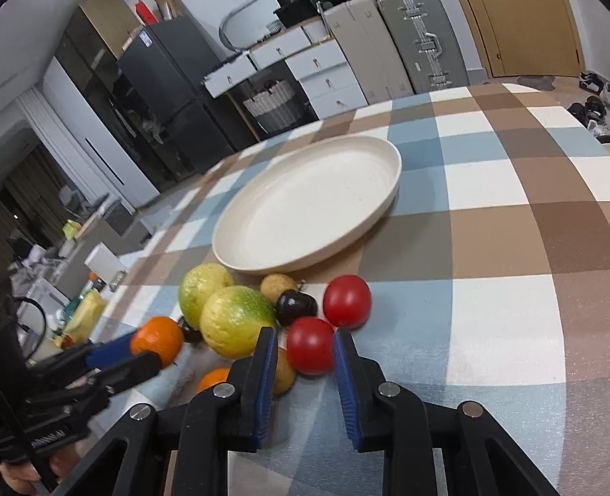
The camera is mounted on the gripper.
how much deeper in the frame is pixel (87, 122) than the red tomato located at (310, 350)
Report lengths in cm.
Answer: About 205.0 centimetres.
